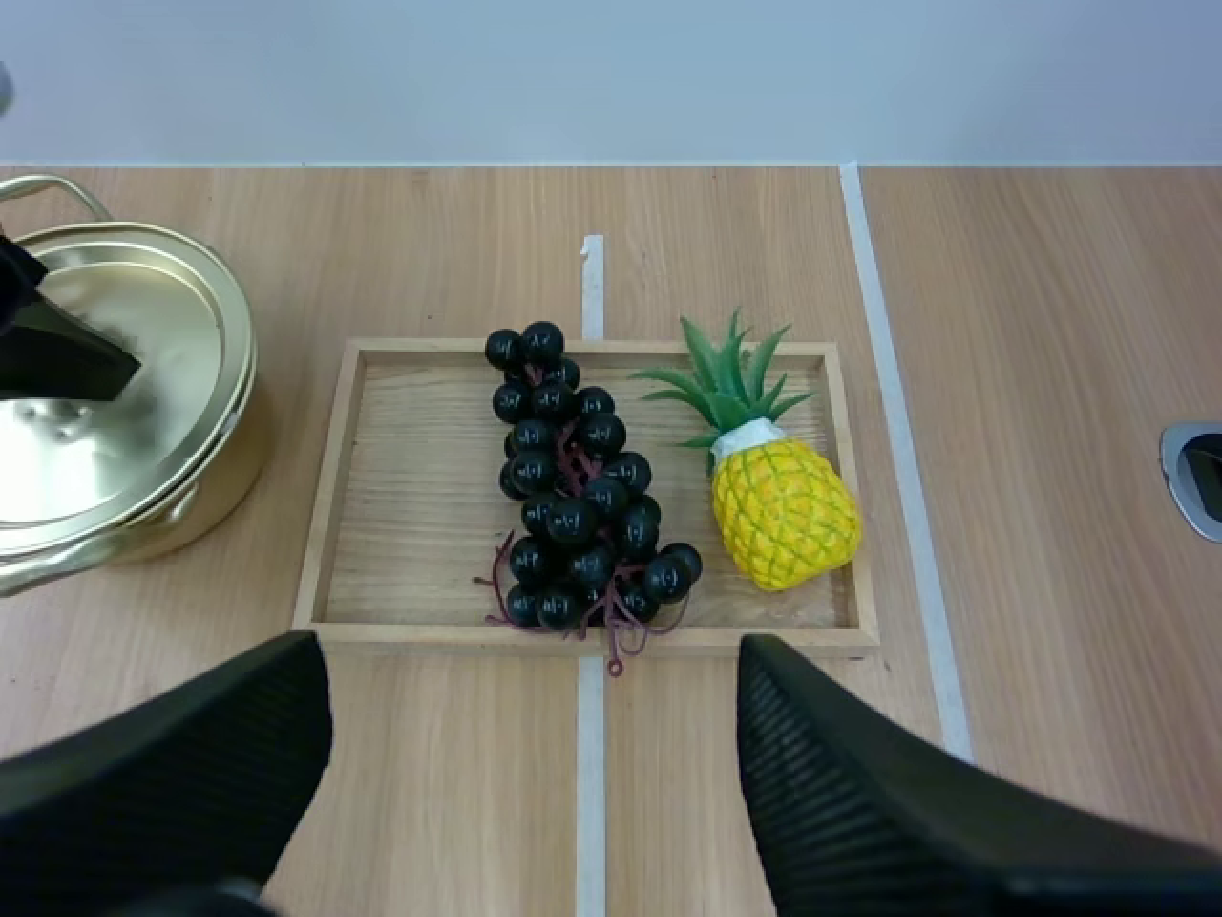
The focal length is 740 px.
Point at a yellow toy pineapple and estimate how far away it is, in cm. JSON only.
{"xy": [787, 514], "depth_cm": 30.9}
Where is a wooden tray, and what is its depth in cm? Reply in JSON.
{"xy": [413, 514], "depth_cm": 36.9}
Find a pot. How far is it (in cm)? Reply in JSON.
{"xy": [107, 482], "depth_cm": 30.7}
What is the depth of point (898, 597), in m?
0.36
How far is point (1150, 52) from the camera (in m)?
0.41
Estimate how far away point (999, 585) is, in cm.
36.3
